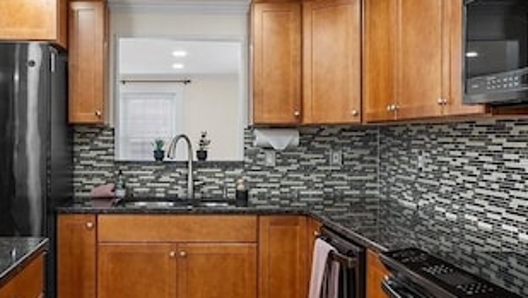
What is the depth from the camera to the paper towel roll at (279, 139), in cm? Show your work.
Edges: (253, 139), (299, 139)
Physical span parallel to the image plane ~ 31.3 cm
Span in the image = 299 - 253 = 46 px
Focal length ~ 560 px
Distance from the camera = focal length * physical span / span in the image = 560 * 31.3 / 46 = 381.0 cm
